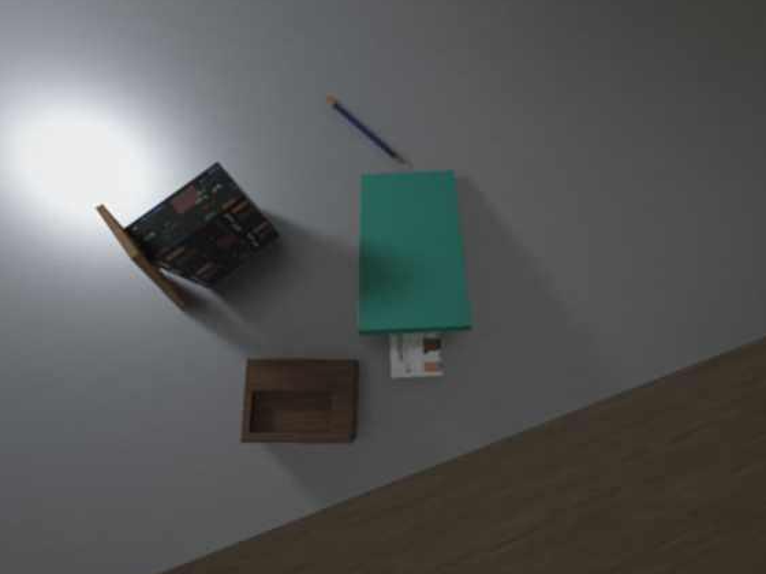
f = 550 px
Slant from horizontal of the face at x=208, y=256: 90°
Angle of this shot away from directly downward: 9°
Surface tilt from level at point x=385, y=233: 22°
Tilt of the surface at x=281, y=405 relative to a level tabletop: 0°
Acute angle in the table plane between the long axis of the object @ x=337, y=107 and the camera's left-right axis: 43°
